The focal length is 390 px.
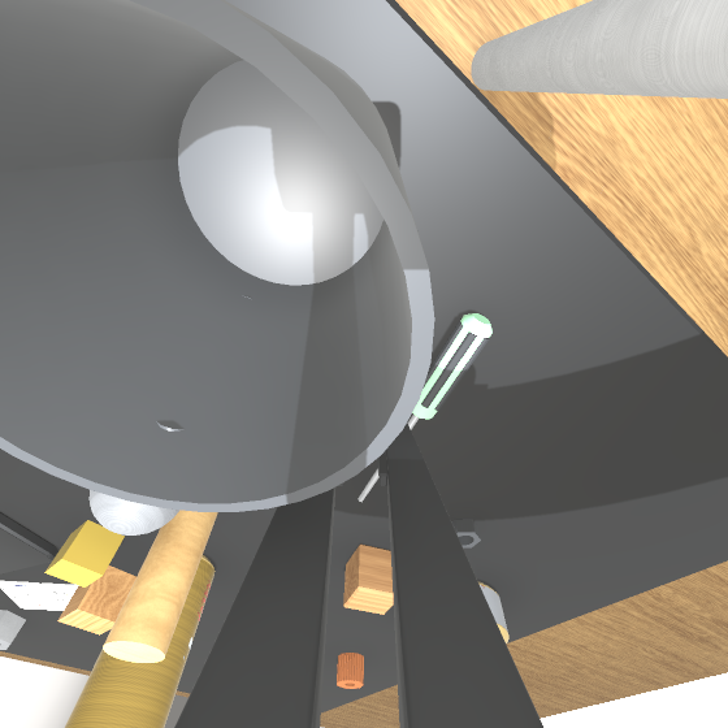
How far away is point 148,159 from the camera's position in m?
0.116

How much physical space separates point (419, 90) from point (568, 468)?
8.42 inches

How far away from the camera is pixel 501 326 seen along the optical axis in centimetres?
17.7

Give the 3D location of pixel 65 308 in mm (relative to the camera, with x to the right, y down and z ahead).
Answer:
(-67, -12, 86)

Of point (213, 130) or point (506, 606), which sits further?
point (506, 606)

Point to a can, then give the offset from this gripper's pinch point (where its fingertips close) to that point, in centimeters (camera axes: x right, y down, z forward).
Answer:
(142, 684), offset (-13.0, 17.0, 9.8)

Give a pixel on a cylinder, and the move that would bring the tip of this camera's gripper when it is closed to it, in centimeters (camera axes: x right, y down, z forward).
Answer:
(160, 589), offset (-10.3, 9.5, 6.6)

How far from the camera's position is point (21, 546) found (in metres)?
0.284

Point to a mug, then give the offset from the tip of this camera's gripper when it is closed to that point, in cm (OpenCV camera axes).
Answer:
(198,258), offset (-6.0, -5.8, 1.1)

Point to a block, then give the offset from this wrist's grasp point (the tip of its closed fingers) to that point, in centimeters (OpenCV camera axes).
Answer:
(369, 580), offset (0.5, 13.0, 13.7)

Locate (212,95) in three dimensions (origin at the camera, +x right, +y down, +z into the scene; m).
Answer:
(-0.049, -0.087, 0.125)

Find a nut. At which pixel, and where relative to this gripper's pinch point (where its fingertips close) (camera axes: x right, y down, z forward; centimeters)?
(467, 529), offset (7.0, 9.2, 12.9)

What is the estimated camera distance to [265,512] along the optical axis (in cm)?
26.6

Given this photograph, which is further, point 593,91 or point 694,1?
point 593,91

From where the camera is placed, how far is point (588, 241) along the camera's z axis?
0.153m

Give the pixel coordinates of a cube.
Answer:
(85, 554)

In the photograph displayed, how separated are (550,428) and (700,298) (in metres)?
1.368

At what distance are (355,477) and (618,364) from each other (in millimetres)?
157

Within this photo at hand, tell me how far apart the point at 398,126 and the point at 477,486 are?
204 millimetres

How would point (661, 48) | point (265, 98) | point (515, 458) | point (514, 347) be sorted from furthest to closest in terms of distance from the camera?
point (661, 48) > point (515, 458) > point (514, 347) > point (265, 98)

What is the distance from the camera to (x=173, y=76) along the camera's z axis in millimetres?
99

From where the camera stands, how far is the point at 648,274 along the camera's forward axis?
6.37 inches

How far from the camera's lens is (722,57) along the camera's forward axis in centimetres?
24.9
